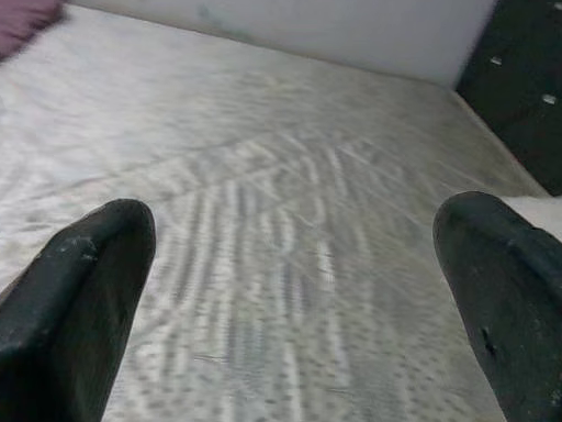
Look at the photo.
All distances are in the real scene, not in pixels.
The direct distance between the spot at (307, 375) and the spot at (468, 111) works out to 1034 millimeters.
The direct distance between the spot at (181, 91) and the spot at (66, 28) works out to 384 millimeters.
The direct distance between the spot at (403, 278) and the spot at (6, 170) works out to 601 millimeters.
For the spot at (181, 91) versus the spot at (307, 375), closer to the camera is the spot at (307, 375).
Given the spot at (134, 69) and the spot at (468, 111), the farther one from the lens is the spot at (468, 111).
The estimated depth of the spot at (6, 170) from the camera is 633 millimeters.
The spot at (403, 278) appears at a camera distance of 672 millimeters.
